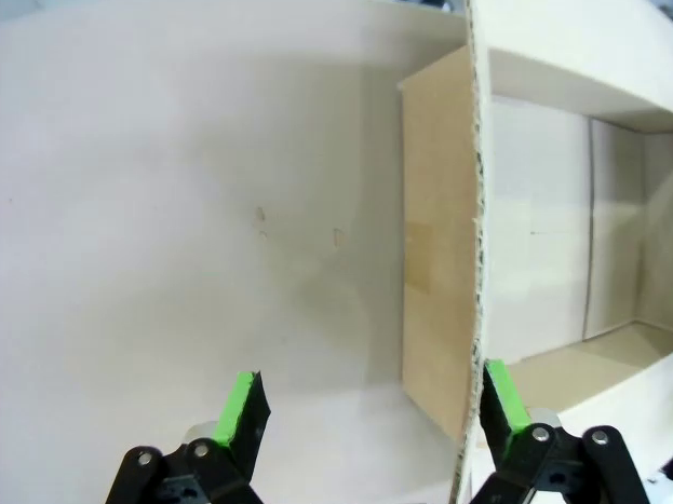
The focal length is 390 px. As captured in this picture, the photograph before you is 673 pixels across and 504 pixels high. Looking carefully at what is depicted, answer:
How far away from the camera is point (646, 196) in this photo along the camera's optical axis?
1.246 feet

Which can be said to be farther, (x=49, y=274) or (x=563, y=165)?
(x=563, y=165)

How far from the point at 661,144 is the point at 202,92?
0.501 meters

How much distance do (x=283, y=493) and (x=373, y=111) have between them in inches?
12.94

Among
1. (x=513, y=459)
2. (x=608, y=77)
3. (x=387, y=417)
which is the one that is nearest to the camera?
(x=513, y=459)

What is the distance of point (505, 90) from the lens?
0.283 m

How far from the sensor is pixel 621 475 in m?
0.066

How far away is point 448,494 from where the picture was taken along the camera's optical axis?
13.97 inches

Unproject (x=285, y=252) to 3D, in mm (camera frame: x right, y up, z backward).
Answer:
(-36, 0, -275)

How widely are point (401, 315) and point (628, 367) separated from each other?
239mm

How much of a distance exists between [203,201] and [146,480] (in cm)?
20.4

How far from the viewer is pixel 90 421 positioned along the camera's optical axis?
0.247 m

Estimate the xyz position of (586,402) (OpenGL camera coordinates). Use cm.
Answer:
(20.2, -12.1, -25.5)

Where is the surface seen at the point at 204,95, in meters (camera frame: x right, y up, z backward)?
(-0.090, 0.107, -0.244)

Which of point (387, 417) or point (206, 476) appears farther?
point (387, 417)

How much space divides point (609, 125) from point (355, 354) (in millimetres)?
371

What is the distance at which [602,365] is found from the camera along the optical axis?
30.8 centimetres

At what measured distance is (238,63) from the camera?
24.7cm

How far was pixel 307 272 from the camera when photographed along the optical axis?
28.1 centimetres

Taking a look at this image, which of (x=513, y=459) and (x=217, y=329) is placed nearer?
(x=513, y=459)

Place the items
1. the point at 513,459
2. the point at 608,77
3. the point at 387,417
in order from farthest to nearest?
1. the point at 387,417
2. the point at 608,77
3. the point at 513,459

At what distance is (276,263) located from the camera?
274mm

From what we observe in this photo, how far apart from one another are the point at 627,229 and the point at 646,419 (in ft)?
0.722
